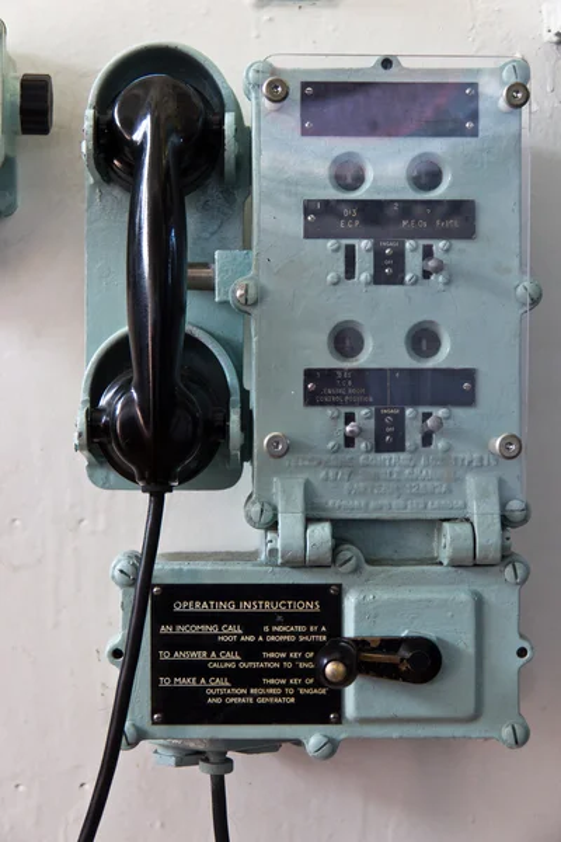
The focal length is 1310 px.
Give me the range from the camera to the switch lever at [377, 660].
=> 0.710 metres
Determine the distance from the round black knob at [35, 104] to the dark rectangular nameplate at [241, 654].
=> 0.347 metres
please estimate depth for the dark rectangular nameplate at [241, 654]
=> 0.724 metres
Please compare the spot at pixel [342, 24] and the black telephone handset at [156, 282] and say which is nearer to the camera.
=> The black telephone handset at [156, 282]
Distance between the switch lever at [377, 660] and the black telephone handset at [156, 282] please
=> 0.235 metres
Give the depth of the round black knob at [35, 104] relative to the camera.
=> 0.785 metres
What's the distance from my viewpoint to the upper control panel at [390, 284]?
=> 0.720 metres
